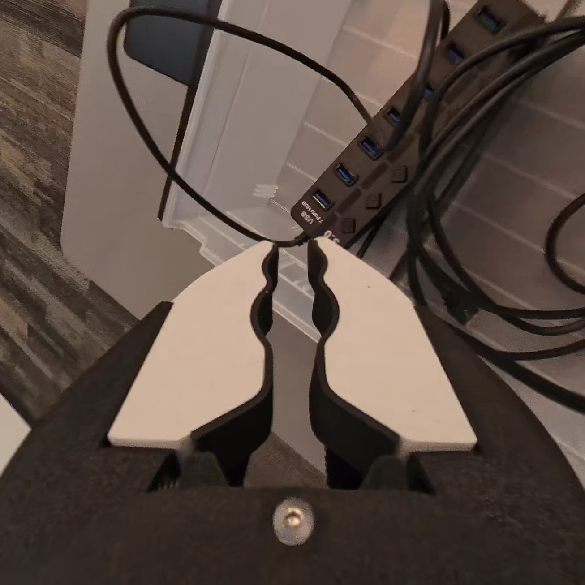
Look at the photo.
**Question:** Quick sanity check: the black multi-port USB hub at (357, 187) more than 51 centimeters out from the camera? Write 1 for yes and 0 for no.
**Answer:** 0

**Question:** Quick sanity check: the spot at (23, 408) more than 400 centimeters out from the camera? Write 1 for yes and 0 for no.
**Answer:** 0

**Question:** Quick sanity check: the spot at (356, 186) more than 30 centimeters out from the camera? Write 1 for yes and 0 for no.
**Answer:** 0

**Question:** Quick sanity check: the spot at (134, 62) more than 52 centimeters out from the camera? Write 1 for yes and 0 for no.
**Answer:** 0

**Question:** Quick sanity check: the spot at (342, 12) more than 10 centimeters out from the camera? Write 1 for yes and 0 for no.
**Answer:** 1

